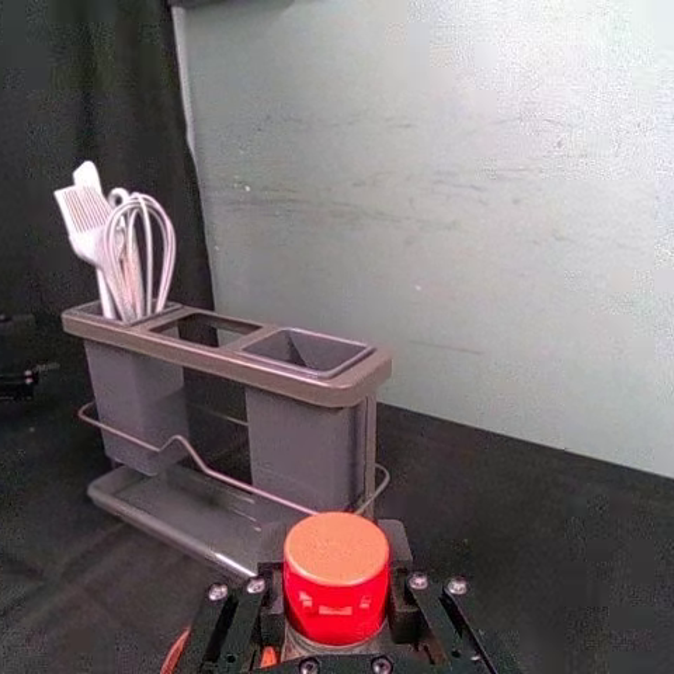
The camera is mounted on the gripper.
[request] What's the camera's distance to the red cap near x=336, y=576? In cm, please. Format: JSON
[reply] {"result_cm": 12.3}
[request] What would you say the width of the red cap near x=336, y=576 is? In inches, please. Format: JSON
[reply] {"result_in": 1.0}
